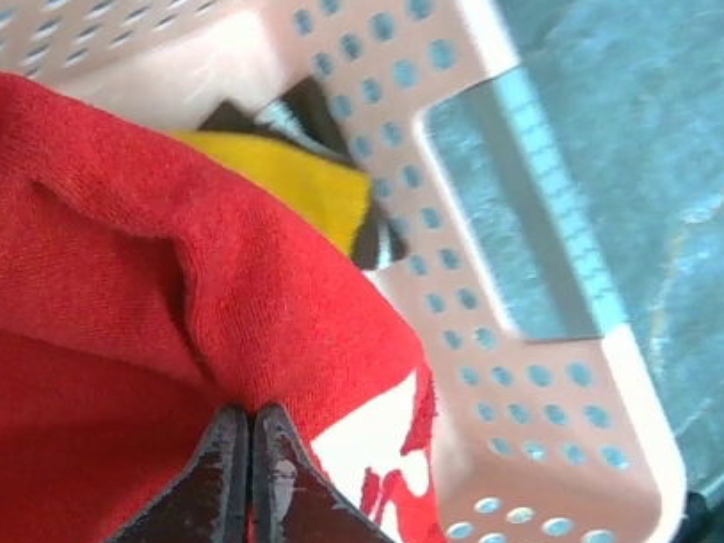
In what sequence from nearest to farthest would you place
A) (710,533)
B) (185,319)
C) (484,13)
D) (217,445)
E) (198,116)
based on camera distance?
(217,445) < (185,319) < (484,13) < (198,116) < (710,533)

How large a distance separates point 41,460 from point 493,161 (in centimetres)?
14.6

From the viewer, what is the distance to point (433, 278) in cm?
26.7

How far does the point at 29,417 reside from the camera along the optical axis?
142 mm

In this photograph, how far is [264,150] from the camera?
21.4 cm

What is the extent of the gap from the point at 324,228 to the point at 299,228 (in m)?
0.091

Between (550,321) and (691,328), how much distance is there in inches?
6.99

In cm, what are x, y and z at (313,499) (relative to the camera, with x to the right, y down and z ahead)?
(-0.6, 2.8, 9.4)

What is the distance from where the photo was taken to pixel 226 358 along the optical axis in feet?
0.451

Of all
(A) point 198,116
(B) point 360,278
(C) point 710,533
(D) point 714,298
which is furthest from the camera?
(D) point 714,298

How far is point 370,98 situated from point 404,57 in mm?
21

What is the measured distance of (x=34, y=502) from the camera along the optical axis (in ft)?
0.459

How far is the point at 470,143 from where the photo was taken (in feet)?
0.753

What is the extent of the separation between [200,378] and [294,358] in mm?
18

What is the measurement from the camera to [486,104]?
0.218 meters

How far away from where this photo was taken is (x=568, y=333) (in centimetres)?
23.7

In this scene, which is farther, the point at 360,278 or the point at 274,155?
the point at 274,155

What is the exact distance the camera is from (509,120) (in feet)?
0.707

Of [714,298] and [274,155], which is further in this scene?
[714,298]

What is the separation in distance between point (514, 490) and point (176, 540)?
0.706 feet

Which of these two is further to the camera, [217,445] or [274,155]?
[274,155]

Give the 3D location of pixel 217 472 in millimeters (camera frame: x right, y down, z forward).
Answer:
(-20, 28, 103)

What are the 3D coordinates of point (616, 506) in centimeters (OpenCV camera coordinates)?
(7.9, 7.4, 24.8)
